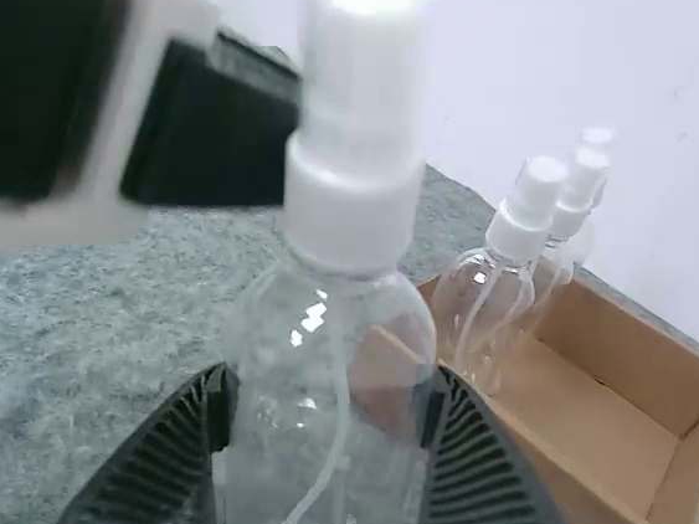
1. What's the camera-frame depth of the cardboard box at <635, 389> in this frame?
The depth is 35.9 centimetres.
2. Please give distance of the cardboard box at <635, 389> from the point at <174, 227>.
I get 31.5 centimetres.
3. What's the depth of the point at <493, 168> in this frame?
Its depth is about 58.2 centimetres.
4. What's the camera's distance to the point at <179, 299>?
It's about 32.1 centimetres away.
